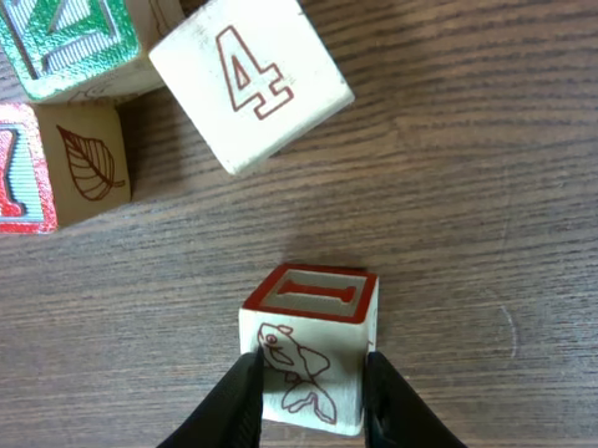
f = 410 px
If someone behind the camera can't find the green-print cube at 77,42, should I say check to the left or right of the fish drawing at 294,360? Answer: left
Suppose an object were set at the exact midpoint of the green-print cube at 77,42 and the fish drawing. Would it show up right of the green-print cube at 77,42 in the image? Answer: yes
